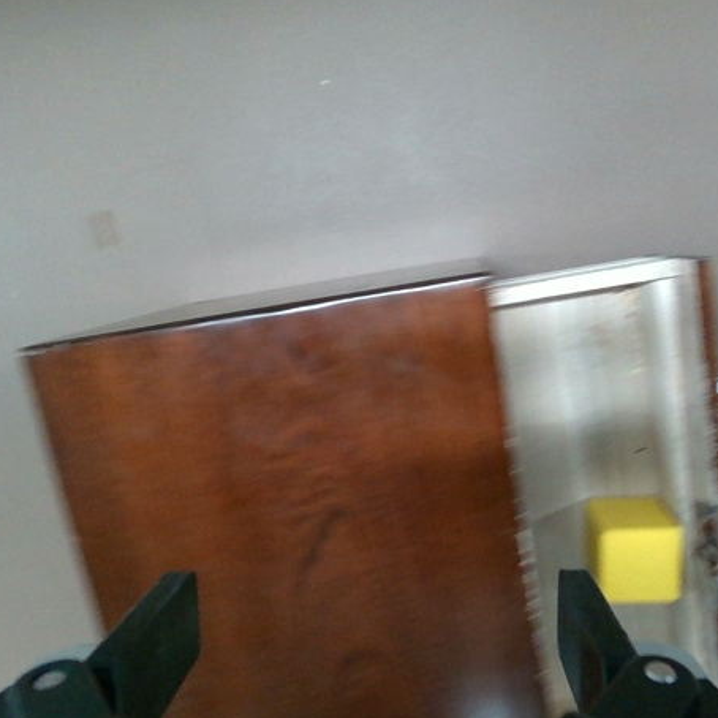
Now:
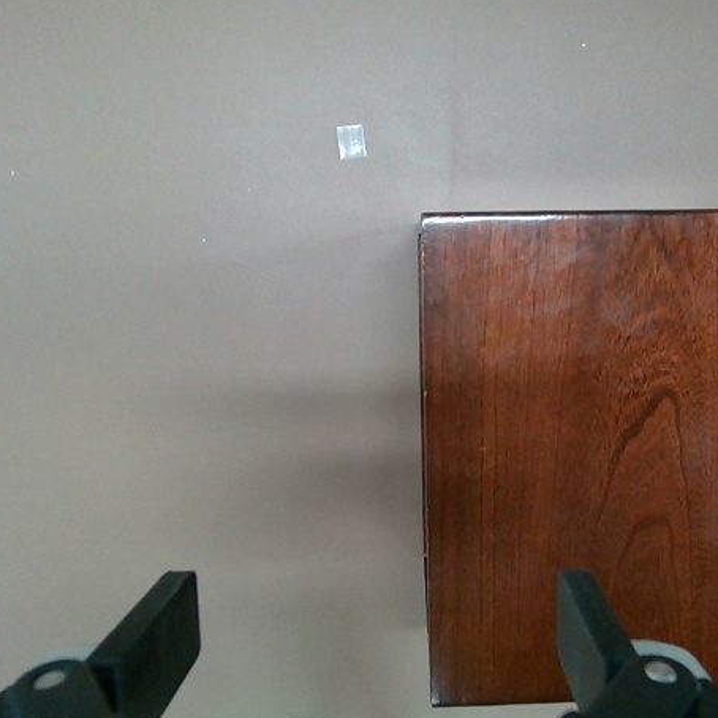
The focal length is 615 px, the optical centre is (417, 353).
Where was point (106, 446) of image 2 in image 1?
out of view
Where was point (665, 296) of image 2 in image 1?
[308, 404]
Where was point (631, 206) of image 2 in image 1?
[415, 251]
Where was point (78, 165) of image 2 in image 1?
out of view
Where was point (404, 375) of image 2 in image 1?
hidden
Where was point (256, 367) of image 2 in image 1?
hidden
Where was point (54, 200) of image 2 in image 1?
out of view
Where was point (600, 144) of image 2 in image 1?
[365, 189]
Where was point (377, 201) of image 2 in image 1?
[142, 287]
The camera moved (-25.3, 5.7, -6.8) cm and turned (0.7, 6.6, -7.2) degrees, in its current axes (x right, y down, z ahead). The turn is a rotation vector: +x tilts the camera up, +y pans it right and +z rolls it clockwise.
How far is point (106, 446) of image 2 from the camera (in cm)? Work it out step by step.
In image 1: out of view, so can't triangulate
Estimated depth ≈ 60.5 cm
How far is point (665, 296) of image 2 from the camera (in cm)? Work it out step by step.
In image 1: (308, 404)
Lens distortion: small
With the camera's turn undone = (308, 404) rotated by (-0.7, -6.6, 7.2) degrees = (227, 394)
Disparity in x = 227 - 665 = -438 px
Pixels from centre = 227 - 417 = -190 px
Depth = (focal length * move right - pixels from centre * move ahead) / disparity = (615 * (-25.3) - (-190) * (-6.8)) / (-438) = (-15559.5 - 1292) / (-438) = -16851.5 / (-438) = 38.5 cm
